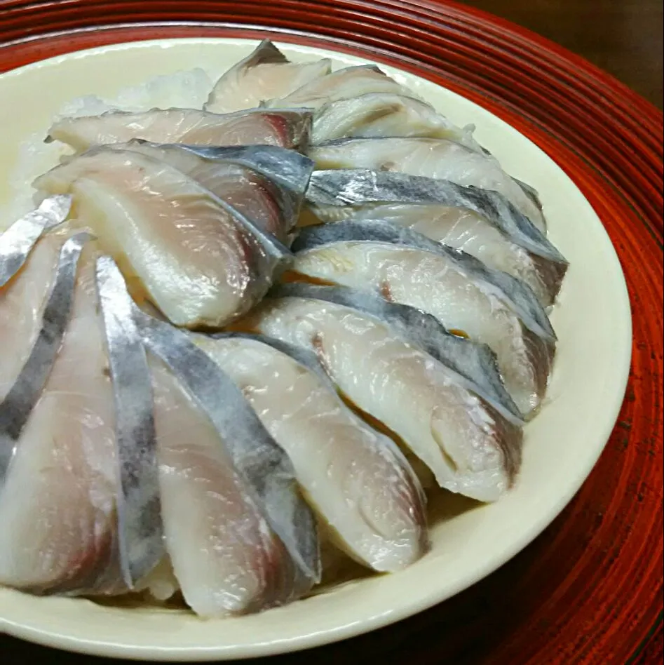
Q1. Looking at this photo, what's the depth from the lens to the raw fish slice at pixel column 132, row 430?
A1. approximately 19.0 cm

